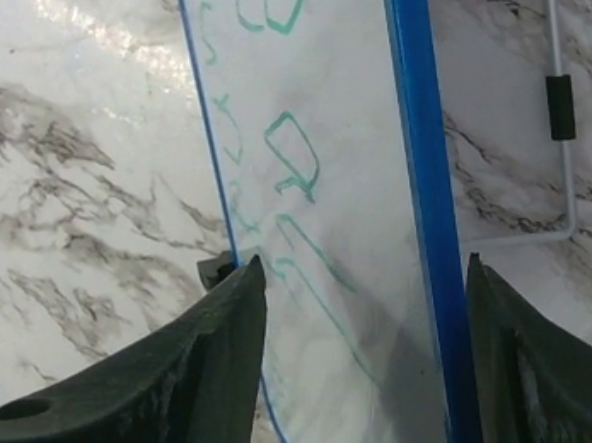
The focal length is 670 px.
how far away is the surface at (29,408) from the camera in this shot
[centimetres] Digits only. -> 7.7
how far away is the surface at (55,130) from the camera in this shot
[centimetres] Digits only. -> 35.8
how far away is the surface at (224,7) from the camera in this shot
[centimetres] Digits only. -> 23.0
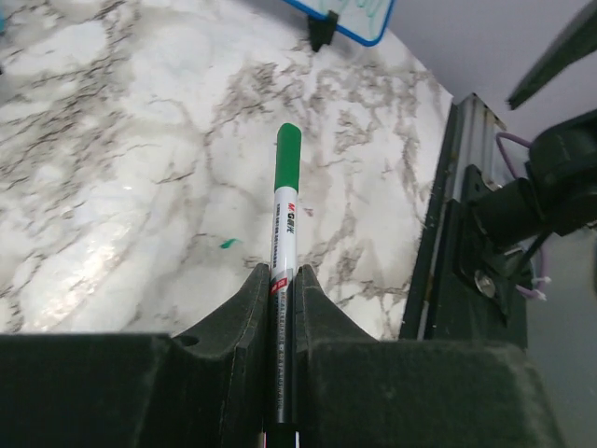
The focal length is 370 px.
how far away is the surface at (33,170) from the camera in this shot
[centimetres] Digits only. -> 17.8
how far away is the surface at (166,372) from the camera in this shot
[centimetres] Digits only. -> 3.2
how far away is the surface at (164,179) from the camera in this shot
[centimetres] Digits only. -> 21.8
